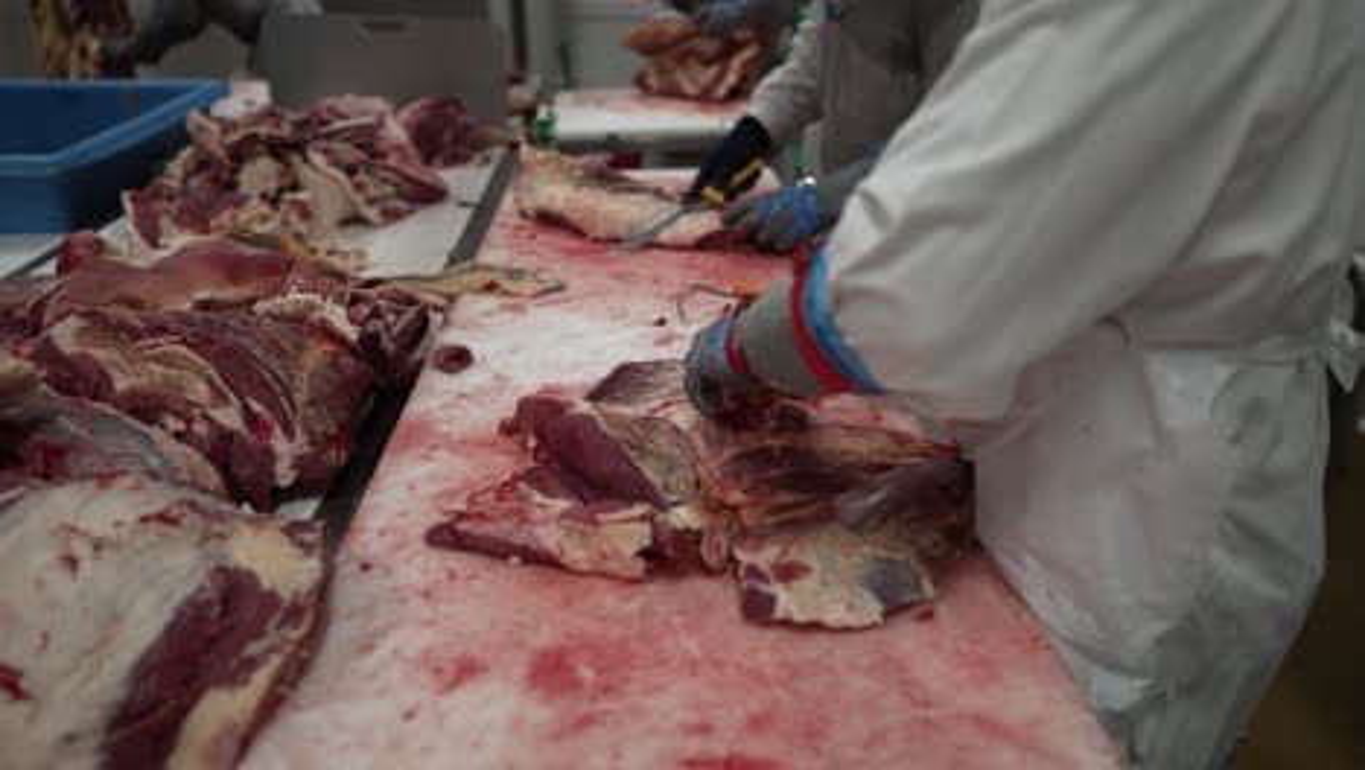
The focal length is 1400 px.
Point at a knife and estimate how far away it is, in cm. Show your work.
Position in the image: (689, 208)
Endpoints: (616, 252), (762, 164)
Size in pixels = sqrt((762 - 616)**2 + (252 - 164)**2) = 170 px
Physical size ~ 26.3 cm
Depth = focal length * physical size / size in pixels = 1400 * 26.3 / 170 = 216.6 cm
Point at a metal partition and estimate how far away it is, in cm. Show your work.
Position in the image: (386, 59)
Endpoints: (258, 53), (508, 62)
Size in pixels = sqrt((508 - 258)**2 + (62 - 53)**2) = 250 px
Physical size ~ 47.0 cm
Depth = focal length * physical size / size in pixels = 1400 * 47.0 / 250 = 263.2 cm
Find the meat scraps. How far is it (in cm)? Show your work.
Position in the image: (724, 497)
Endpoints: (479, 491), (969, 526)
Size in pixels = sqrt((969 - 479)**2 + (526 - 491)**2) = 491 px
Physical size ~ 48.5 cm
Depth = focal length * physical size / size in pixels = 1400 * 48.5 / 491 = 138.3 cm
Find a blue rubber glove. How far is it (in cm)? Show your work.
Position in the image: (783, 217)
Endpoints: (727, 223), (835, 214)
Size in pixels = sqrt((835 - 727)**2 + (223 - 214)**2) = 108 px
Physical size ~ 15.5 cm
Depth = focal length * physical size / size in pixels = 1400 * 15.5 / 108 = 200.9 cm
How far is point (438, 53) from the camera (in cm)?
265.1
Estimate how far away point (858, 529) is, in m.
1.36
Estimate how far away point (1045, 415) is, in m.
1.32
